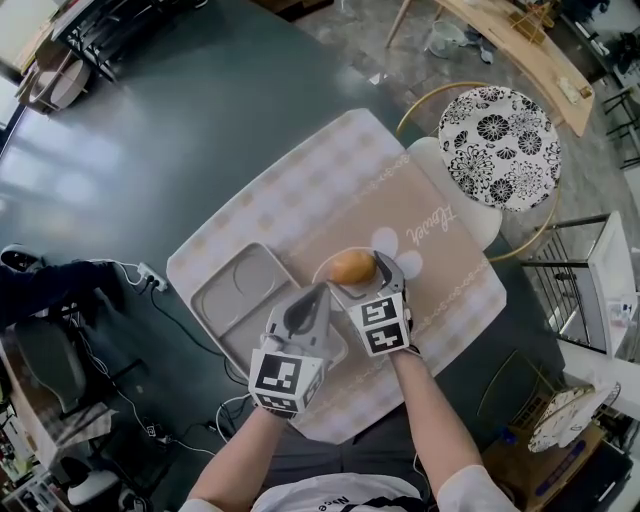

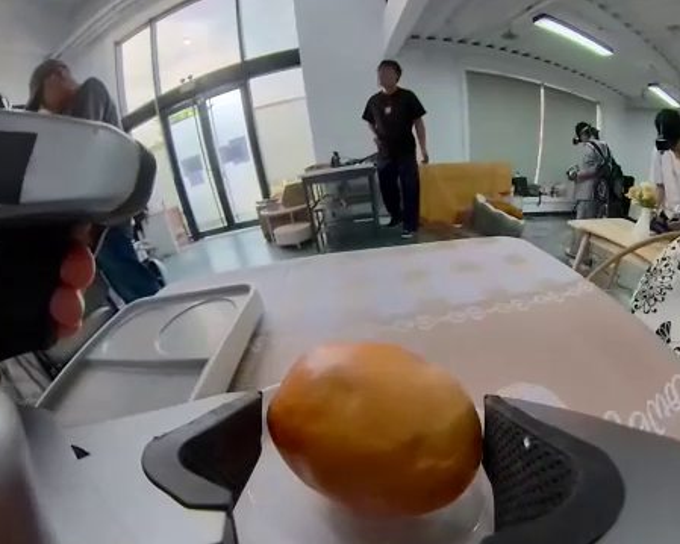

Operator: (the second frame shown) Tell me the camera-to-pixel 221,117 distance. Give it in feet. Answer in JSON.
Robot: {"value_ft": 10.1}
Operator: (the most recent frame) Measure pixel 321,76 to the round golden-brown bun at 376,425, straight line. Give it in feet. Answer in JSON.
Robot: {"value_ft": 12.6}
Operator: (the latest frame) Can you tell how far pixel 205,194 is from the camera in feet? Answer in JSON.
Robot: {"value_ft": 11.8}
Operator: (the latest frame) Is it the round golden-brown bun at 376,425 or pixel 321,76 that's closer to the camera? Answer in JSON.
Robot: {"value": "round golden-brown bun at 376,425"}
